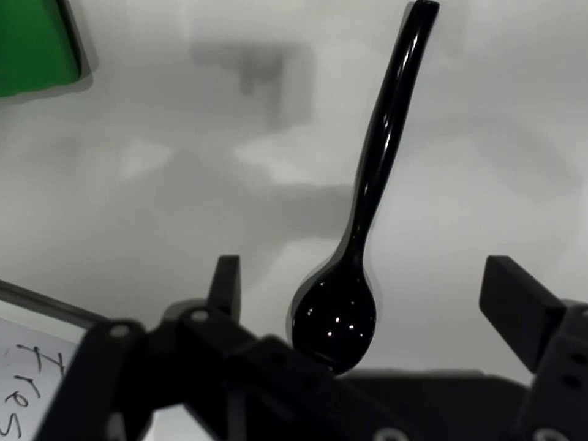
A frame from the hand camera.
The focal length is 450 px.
what's the real distance the point at (139, 231) to the point at (169, 255)
25 millimeters
How much depth separates the point at (527, 294) from the point at (139, 231)?
150 millimeters
Of the point at (478, 222) and the point at (94, 97), which lies nearer to the camera?
The point at (94, 97)
Does the camera see the point at (355, 139) from a shorter distance than the point at (378, 364)?
Yes
Camera-to-point at (169, 255) range?
291 millimeters
Using depth, how far is the point at (94, 97) from the point at (527, 294)?
241 millimeters
